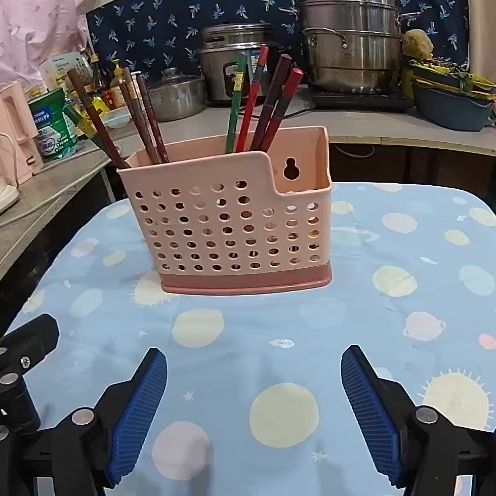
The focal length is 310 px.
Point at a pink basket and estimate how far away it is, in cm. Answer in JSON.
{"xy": [245, 221], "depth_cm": 26.7}
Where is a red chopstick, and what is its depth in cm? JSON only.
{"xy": [295, 77], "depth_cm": 17.3}
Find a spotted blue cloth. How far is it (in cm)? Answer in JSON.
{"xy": [253, 488], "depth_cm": 18.0}
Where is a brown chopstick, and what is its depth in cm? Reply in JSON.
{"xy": [113, 153], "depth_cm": 23.7}
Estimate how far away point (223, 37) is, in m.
0.69
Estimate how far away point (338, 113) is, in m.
0.70
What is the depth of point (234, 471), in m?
0.19
